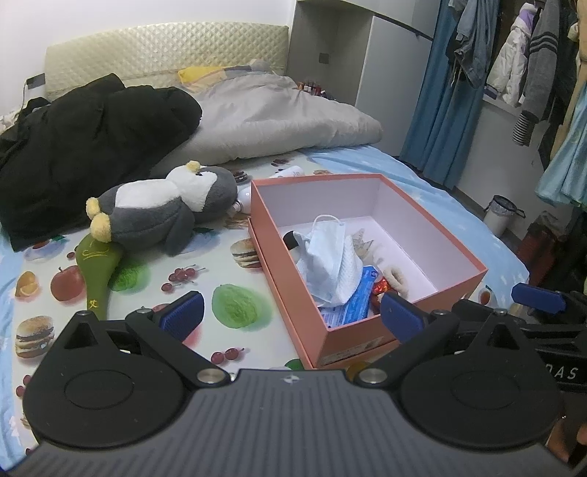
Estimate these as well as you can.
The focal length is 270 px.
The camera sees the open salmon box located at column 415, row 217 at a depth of 523 millimeters.
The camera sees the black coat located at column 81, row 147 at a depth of 480 millimeters.
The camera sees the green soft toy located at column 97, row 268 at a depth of 374 millimeters.
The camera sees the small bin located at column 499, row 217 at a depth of 1641 millimeters.
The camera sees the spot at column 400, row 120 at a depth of 2185 millimeters.
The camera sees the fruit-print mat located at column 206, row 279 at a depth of 456 millimeters.
